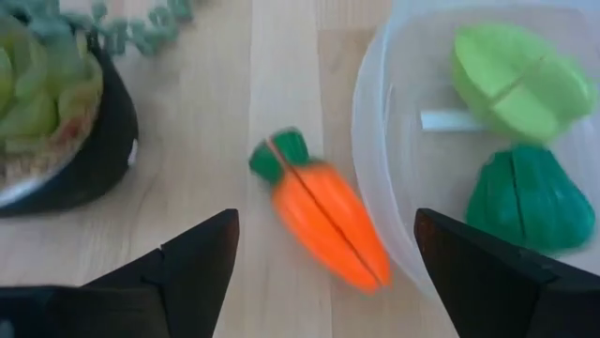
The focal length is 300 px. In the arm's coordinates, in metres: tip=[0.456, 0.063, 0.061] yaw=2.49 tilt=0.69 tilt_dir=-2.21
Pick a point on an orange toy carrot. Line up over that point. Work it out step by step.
Orange toy carrot: pixel (317, 205)
Where the gripper would land: (325, 236)
Offset right in the image: about -0.003 m
Offset up in the image: about 0.014 m
Image right, in the arm's axes = (cos(yaw), sin(yaw)) = (cos(2.49), sin(2.49)) = (-0.795, 0.606)
Image up, in the arm's axes = (-sin(yaw), cos(yaw)) = (-0.606, -0.795)
Move = offset right * image right + offset up * image up = -0.003 * (-0.795, 0.606) + 0.014 * (-0.606, -0.795) = (-0.006, -0.013) m
New position = tip + move = (0.456, 0.063) + (-0.006, -0.013) = (0.450, 0.050) m
Length of the move = sqrt((-0.006)^2 + (-0.013)^2) = 0.014 m
Lined up before the move (within 0.02 m)? 0.014 < 0.02, so yes
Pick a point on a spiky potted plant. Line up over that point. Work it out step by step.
Spiky potted plant: pixel (67, 112)
Where the gripper would land: (325, 236)
Offset right in the image: about -0.105 m
Offset up in the image: about 0.046 m
Image right, in the arm's axes = (cos(yaw), sin(yaw)) = (cos(2.49), sin(2.49)) = (-0.795, 0.606)
Image up, in the arm's axes = (-sin(yaw), cos(yaw)) = (-0.606, -0.795)
Move = offset right * image right + offset up * image up = -0.105 * (-0.795, 0.606) + 0.046 * (-0.606, -0.795) = (0.056, -0.100) m
New position = tip + move = (0.456, 0.063) + (0.056, -0.100) = (0.512, -0.037) m
Length of the move = sqrt(0.056^2 + (-0.100)^2) = 0.115 m
Lined up before the move (within 0.02 m)? 0.115 >= 0.02, so no
